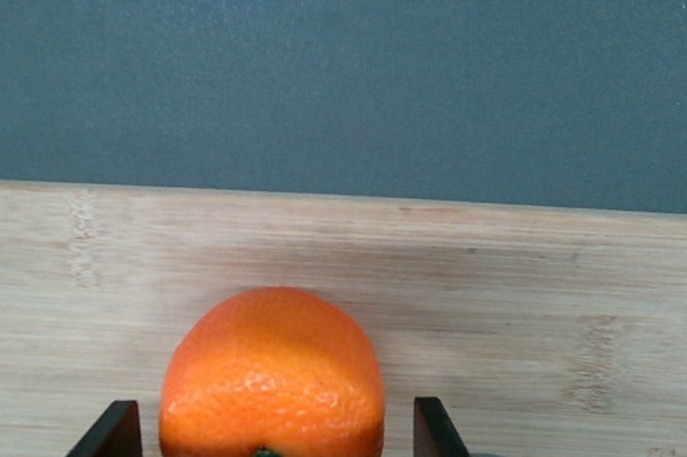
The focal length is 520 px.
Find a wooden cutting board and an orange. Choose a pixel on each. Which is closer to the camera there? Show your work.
Wooden cutting board: at (570, 334), depth ≈ 18.1 cm
Orange: at (273, 409), depth ≈ 13.0 cm
Compare the depths: 13.0 < 18.1
Closer: orange
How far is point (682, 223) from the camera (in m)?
0.173
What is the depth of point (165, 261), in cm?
18.0
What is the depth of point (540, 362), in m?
0.183
